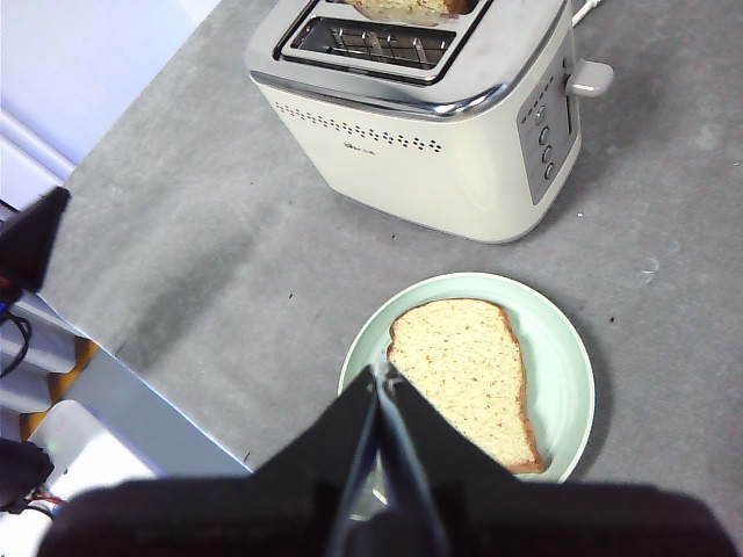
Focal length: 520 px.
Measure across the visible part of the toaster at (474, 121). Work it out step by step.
Physical span ~ 25.3 cm
Endpoints: (282, 121), (579, 121)
Span in the image = 579 - 282 = 297 px
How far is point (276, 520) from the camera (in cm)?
5.3
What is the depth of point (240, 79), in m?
0.76
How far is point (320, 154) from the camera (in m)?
0.49
